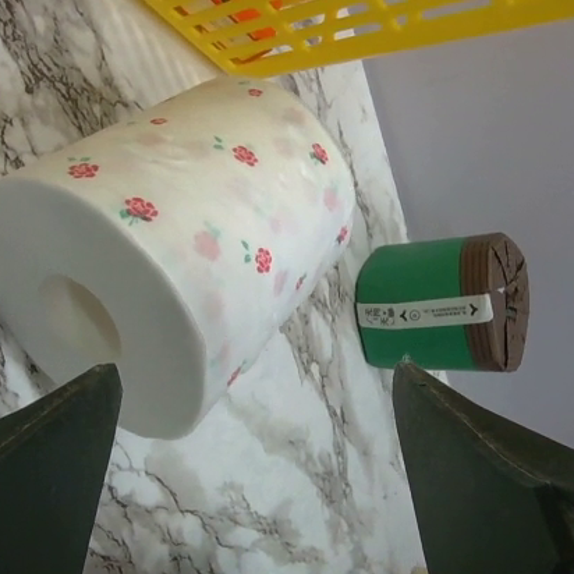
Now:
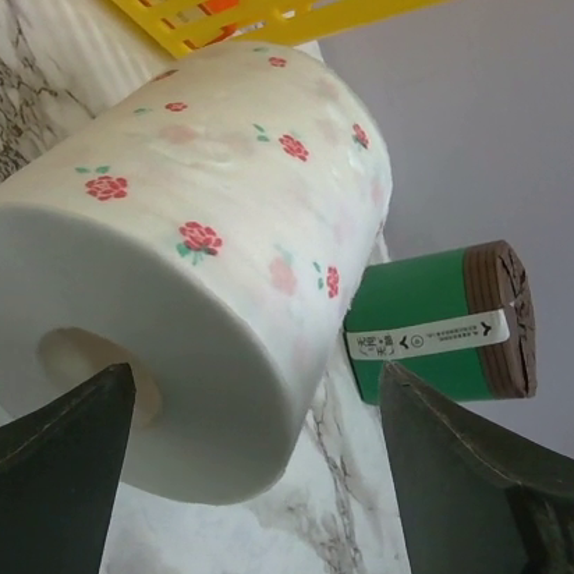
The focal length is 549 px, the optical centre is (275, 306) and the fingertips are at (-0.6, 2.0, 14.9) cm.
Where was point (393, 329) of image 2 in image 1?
[395, 303]
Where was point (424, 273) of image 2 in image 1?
[427, 257]
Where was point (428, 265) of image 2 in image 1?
[432, 249]
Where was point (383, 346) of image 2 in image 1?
[386, 317]
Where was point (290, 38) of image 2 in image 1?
[313, 61]
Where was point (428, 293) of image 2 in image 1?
[428, 274]
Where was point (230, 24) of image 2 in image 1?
[267, 48]
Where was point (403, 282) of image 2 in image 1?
[408, 262]
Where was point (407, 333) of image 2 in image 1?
[407, 308]
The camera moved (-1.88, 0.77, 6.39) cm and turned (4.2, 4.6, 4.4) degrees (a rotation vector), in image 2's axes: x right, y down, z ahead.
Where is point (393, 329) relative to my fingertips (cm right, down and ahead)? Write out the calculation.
Match in image 1: (395, 303)
Lens distortion: small
Without the rotation = (395, 303) rotated by (-4.2, -4.6, -4.4) degrees = (351, 336)
Disparity in x = 351 - 393 = -42 px
Pixels from centre = 351 - 275 = 76 px
Depth = (focal length * move right - pixels from centre * move ahead) / disparity = (549 * (-1.88) - 76 * 6.39) / (-42) = (-1032.12 - 485.64) / (-42) = -1517.76 / (-42) = 36.1 cm
Right of the camera = (x - centre x) * depth / focal length = (393 - 275) * 36.1 / 549 = 7.8 cm
Down from the camera = (y - centre y) * depth / focal length = (329 - 306) * 36.1 / 549 = 1.5 cm
Offset = (right, down, depth) - fingertips = (7.8, 1.5, 36.1) - (-0.6, 2.0, 14.9) = (8.4, -0.5, 21.2) cm
Between the fingers? no
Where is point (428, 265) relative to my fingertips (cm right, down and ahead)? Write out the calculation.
Match in image 1: (432, 249)
Lens distortion: small
Without the rotation = (432, 249) rotated by (-4.2, -4.6, -4.4) degrees = (381, 280)
Disparity in x = 381 - 428 = -47 px
Pixels from centre = 381 - 275 = 106 px
Depth = (focal length * move right - pixels from centre * move ahead) / disparity = (549 * (-1.88) - 106 * 6.39) / (-47) = (-1032.12 - 677.34) / (-47) = -1709.46 / (-47) = 36.4 cm
Right of the camera = (x - centre x) * depth / focal length = (428 - 275) * 36.4 / 549 = 10.1 cm
Down from the camera = (y - centre y) * depth / focal length = (265 - 306) * 36.4 / 549 = -2.7 cm
Offset = (right, down, depth) - fingertips = (10.1, -2.7, 36.4) - (-0.6, 2.0, 14.9) = (10.7, -4.7, 21.5) cm
Between the fingers? no
